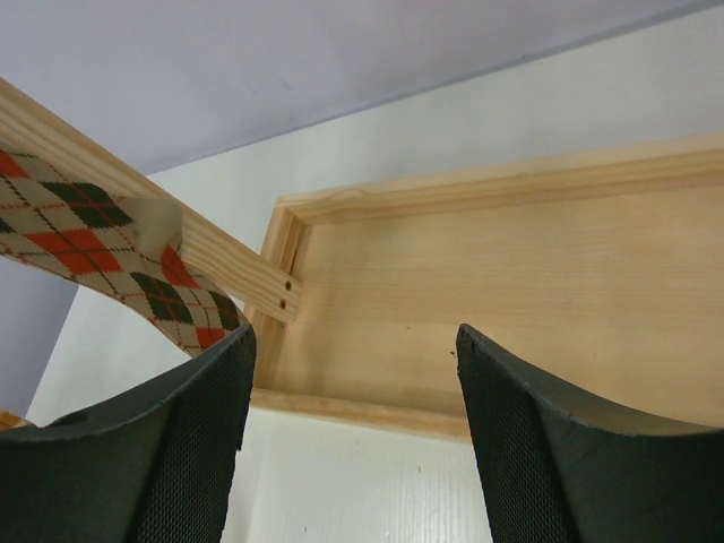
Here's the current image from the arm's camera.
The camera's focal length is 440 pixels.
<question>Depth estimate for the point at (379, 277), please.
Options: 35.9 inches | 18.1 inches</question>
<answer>18.1 inches</answer>
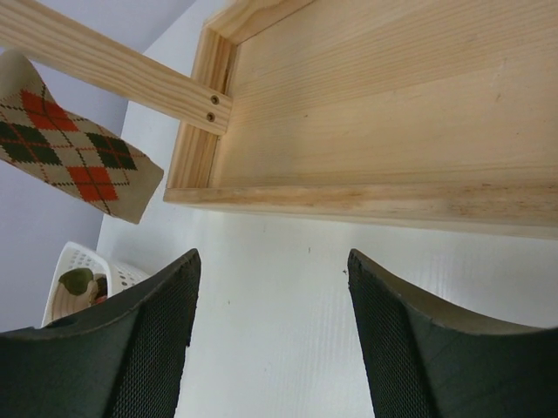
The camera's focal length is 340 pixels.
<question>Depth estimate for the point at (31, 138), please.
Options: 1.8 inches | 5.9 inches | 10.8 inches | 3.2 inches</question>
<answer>10.8 inches</answer>
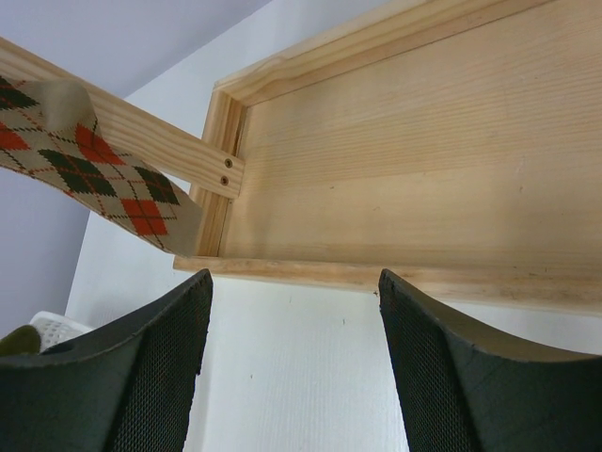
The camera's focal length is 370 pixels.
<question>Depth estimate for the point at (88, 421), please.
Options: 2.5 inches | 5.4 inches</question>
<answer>2.5 inches</answer>
